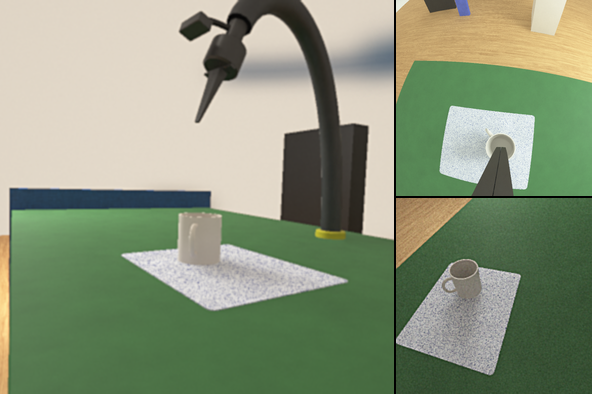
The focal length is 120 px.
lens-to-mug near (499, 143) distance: 43.4 cm.
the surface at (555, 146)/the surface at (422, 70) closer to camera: The surface at (555, 146).
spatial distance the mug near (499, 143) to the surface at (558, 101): 29.6 cm.
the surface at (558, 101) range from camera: 46.9 cm.
